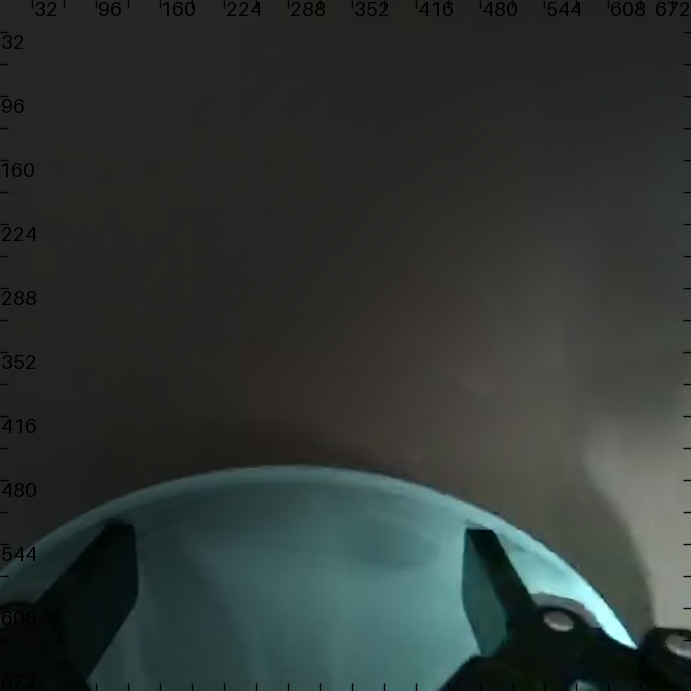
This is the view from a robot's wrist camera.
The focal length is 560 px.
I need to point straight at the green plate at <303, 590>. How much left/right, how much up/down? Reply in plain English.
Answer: In its own frame, the gripper should go toward the green plate at <303, 590> by 0.0 cm left and 1.6 cm down.
